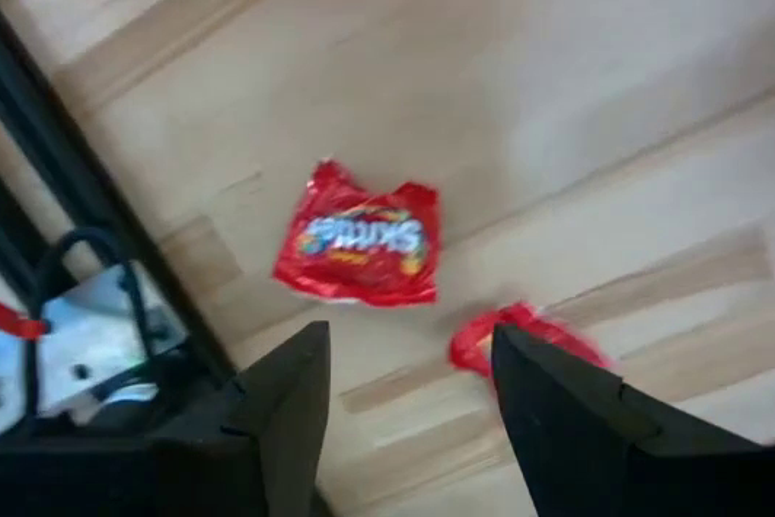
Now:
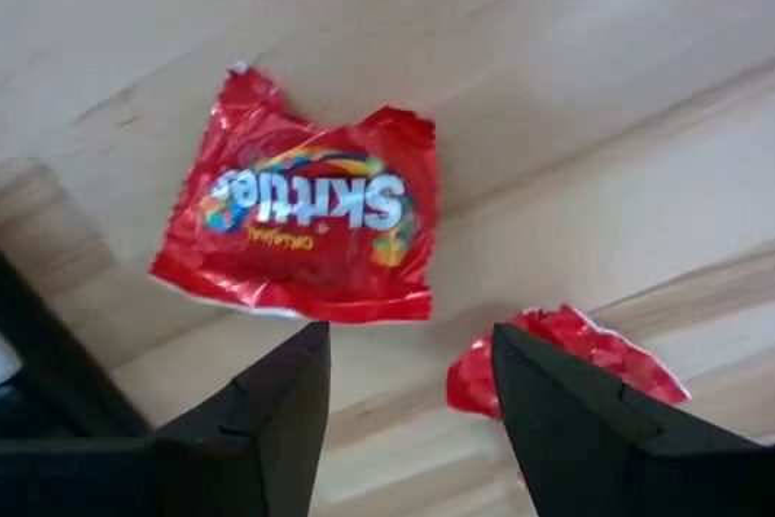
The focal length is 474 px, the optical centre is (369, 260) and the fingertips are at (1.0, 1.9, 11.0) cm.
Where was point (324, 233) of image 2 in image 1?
[373, 254]
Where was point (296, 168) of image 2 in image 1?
[359, 216]
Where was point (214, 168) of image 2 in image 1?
[308, 217]
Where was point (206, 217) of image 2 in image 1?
[303, 245]
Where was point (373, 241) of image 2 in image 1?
[402, 259]
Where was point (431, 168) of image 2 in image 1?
[436, 216]
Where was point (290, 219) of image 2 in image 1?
[354, 246]
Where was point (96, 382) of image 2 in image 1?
[222, 353]
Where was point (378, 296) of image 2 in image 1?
[404, 292]
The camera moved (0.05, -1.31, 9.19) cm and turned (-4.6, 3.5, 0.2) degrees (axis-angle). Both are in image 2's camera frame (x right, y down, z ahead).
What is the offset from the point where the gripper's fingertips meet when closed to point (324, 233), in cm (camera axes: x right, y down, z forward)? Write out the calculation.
Same point in image 1: (373, 254)
Lens distortion: small
With the camera's turn undone = (373, 254) rotated by (4.6, -3.5, -0.2) degrees = (344, 216)
Parallax in x = 344 - 324 = 20 px
Pixels from centre = 344 - 369 = -25 px
Depth = (focal length * move right - pixels from centre * move ahead) / parallax = (474 * 0.05 - (-25) * 9.19) / 20 = (23.7 - (-229.75)) / 20 = 253.45 / 20 = 12.7 cm
Right of the camera = (x - centre x) * depth / focal length = (324 - 369) * 12.7 / 474 = -1.2 cm
Down from the camera = (y - centre y) * depth / focal length = (233 - 260) * 12.7 / 474 = -0.7 cm
Offset = (right, down, depth) - fingertips = (-1.2, -0.7, 12.7) - (1.0, 1.9, 11.0) = (-2.2, -2.6, 1.7) cm
Would closing now pinch that exact spot? no
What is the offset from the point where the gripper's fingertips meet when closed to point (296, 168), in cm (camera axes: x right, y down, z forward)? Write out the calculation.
Same point in image 1: (359, 216)
Lens distortion: small
With the camera's turn undone = (359, 216) rotated by (4.6, -3.5, -0.2) degrees = (329, 177)
Parallax in x = 329 - 296 = 33 px
Pixels from centre = 329 - 369 = -40 px
Depth = (focal length * move right - pixels from centre * move ahead) / parallax = (474 * 0.05 - (-40) * 9.19) / 33 = (23.7 - (-367.6)) / 33 = 391.3 / 33 = 11.9 cm
Right of the camera = (x - centre x) * depth / focal length = (296 - 369) * 11.9 / 474 = -1.8 cm
Down from the camera = (y - centre y) * depth / focal length = (168 - 260) * 11.9 / 474 = -2.3 cm
Offset = (right, down, depth) - fingertips = (-1.8, -2.3, 11.9) - (1.0, 1.9, 11.0) = (-2.8, -4.2, 0.9) cm
Would closing now pinch that exact spot? no
